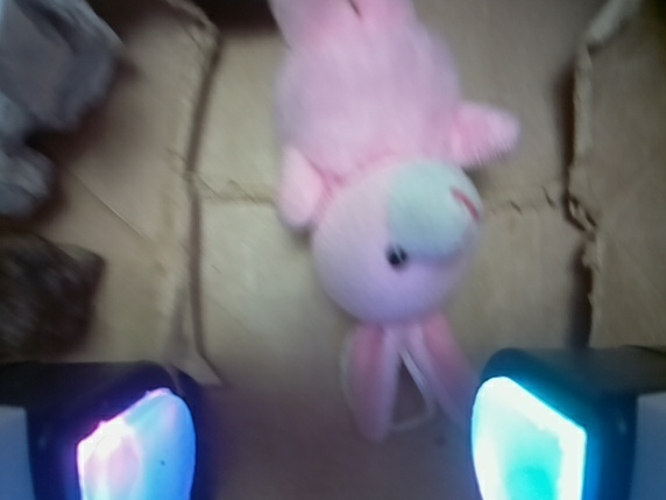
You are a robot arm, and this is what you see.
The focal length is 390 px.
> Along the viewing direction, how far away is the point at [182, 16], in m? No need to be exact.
0.10 meters
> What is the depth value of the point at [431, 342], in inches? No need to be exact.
4 inches
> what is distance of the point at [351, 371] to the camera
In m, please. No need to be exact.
0.10 meters
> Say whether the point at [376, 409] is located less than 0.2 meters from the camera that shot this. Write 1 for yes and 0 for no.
1
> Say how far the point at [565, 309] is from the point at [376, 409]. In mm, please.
60 millimeters
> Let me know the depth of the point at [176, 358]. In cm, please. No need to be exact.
10 centimeters
